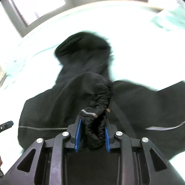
- How far back from the lens is the surface at (145, 37)? Answer in inches. Tell me briefly.
- Roughly 15.2 in from the viewpoint.
- Which one's nearer, the jacket seen at (49, 106) or the surface at (125, 77)? Tell me briefly.
- The jacket seen at (49, 106).
- Depth estimate for the surface at (31, 60), please. Answer in inches. Tell me briefly.
- Depth: 23.2 in.
- Which one is farther, camera-wise: the surface at (61, 125) or the surface at (19, 85)? Tell me briefly.
- My answer is the surface at (19, 85).
- Give me the direct distance from the surface at (101, 126) to the jacket seen at (49, 106). Answer in inches. Tell me briefly.
- Roughly 7.1 in in a straight line.
- i need the depth for the surface at (101, 126)
Answer in inches. Tell me briefly.
- About 3.6 in.
- Estimate the distance from the camera to the surface at (132, 72). Answer in inches. Tell me briefly.
- Close to 12.7 in.
